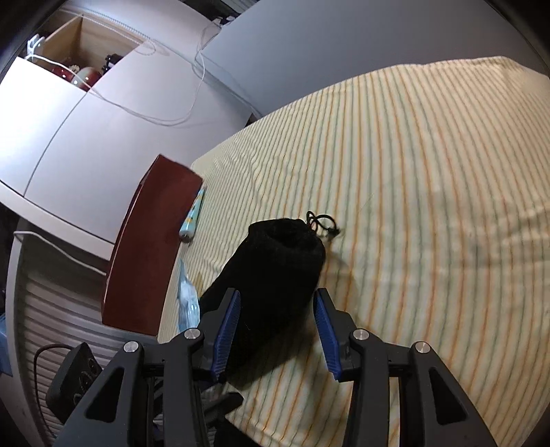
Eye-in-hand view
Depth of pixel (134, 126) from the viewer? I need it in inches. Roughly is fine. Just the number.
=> 16
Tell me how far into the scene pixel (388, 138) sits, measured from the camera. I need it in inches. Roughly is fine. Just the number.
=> 6
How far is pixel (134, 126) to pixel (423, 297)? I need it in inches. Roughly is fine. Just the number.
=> 25
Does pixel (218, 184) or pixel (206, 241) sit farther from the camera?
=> pixel (218, 184)
